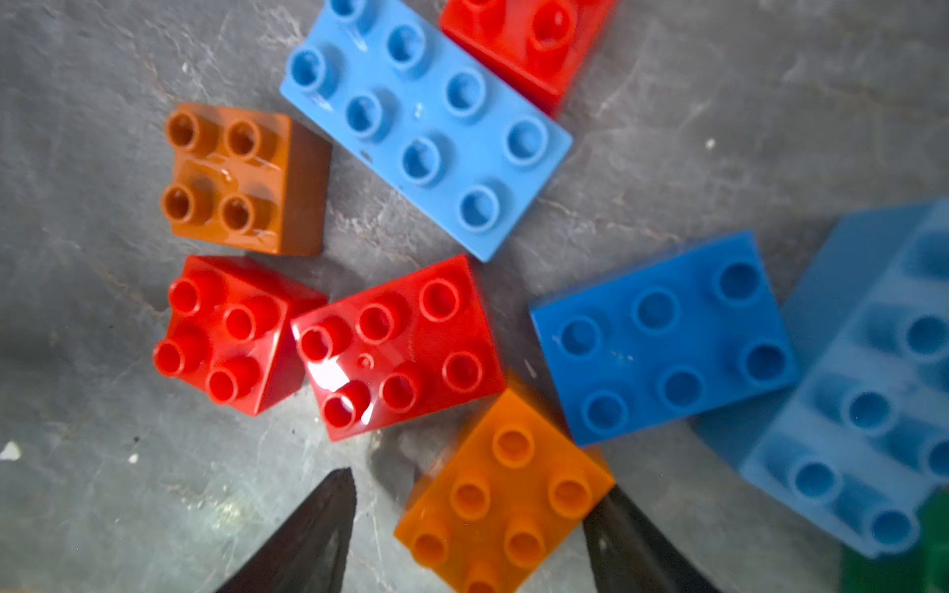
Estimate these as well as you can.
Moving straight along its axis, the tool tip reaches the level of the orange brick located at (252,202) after 1.6 centimeters.
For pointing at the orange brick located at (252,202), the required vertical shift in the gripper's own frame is up.
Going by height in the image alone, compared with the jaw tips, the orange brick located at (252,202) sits higher.
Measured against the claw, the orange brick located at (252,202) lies left.
